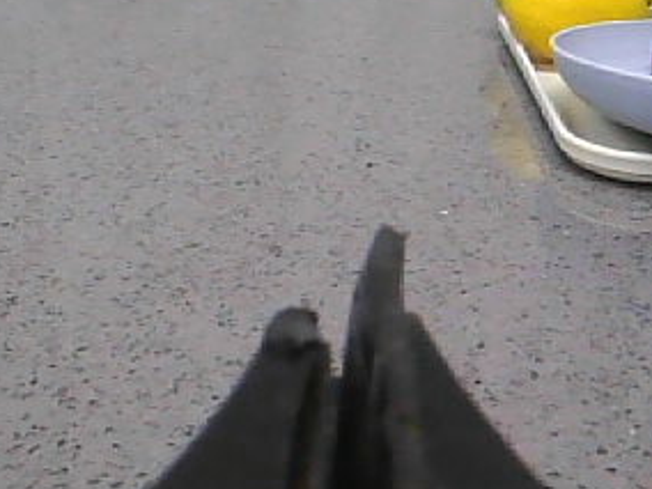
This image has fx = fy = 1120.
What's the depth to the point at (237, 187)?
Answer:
The depth is 43 cm.
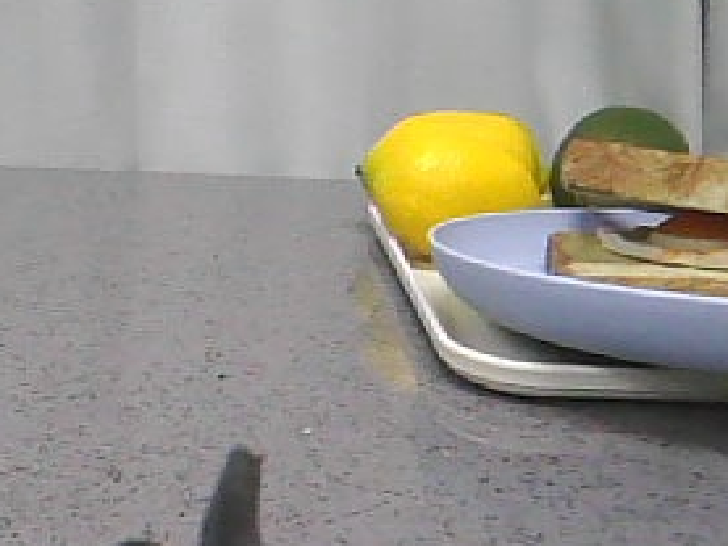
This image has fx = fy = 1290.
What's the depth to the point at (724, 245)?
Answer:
The depth is 49 cm.
